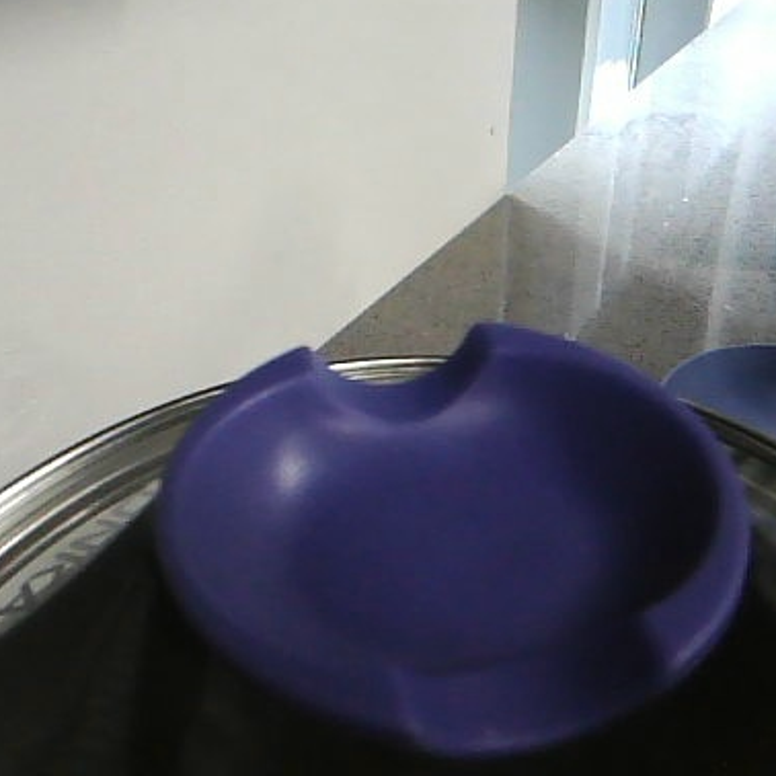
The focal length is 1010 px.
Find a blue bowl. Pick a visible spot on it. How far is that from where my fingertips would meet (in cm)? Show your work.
Where the fingertips would meet: at (445, 563), depth ≈ 11.6 cm
Blue bowl: at (473, 557), depth ≈ 11.2 cm
Forward = object depth − fingertip depth = 11.2 − 11.6 = -0.4 cm
Right of the fingertips ≈ 0.3 cm
Down from the fingertips ≈ -0.2 cm
Distance = √(forward² + right² + down²) = √((-0.4)² + 0.3² + (-0.2)²) = 0.5 cm
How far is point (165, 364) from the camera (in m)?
0.491
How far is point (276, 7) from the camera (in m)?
0.505
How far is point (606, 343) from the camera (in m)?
0.636
